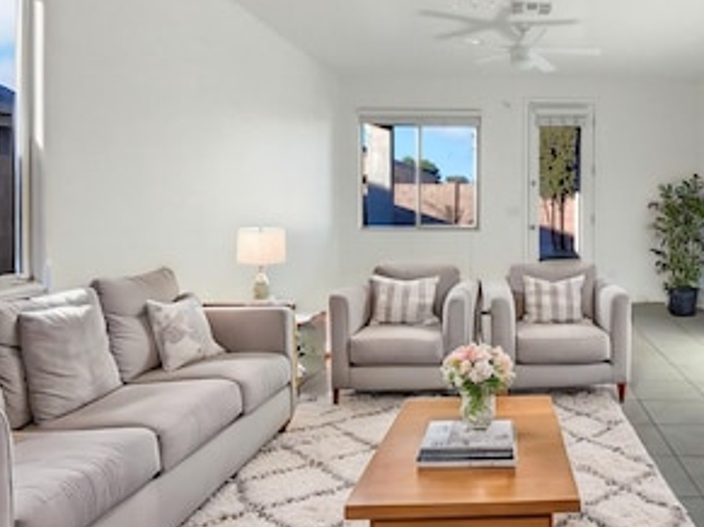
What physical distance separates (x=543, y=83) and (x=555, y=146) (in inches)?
32.5

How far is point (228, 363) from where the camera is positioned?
399 cm

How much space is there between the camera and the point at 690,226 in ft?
25.7

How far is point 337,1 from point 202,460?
3763 millimetres

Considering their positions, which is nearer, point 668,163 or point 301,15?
point 301,15

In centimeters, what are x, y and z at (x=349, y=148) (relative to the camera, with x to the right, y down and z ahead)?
(4, -147, 916)

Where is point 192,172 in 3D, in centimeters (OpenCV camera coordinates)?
(-102, -63, 517)

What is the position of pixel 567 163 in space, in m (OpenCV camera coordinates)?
(2.77, -1.29, 8.74)

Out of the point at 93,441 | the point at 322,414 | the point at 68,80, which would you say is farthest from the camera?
the point at 322,414

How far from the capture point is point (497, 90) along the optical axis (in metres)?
8.64

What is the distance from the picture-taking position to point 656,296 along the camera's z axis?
8.58 metres

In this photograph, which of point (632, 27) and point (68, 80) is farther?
point (632, 27)

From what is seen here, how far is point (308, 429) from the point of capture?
446 cm

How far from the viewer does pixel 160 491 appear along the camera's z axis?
3.03 meters

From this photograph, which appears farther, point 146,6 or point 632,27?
point 632,27

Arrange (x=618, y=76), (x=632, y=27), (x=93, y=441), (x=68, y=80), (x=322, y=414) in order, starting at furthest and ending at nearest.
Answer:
(x=618, y=76) > (x=632, y=27) > (x=322, y=414) > (x=68, y=80) > (x=93, y=441)

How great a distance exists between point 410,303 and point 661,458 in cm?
217

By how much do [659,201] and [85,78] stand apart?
22.1 ft

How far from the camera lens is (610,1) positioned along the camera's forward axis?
17.0 ft

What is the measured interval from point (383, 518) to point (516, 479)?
497mm

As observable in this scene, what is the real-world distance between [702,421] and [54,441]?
339 centimetres

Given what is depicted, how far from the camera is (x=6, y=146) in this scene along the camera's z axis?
379cm

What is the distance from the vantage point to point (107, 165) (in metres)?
4.27
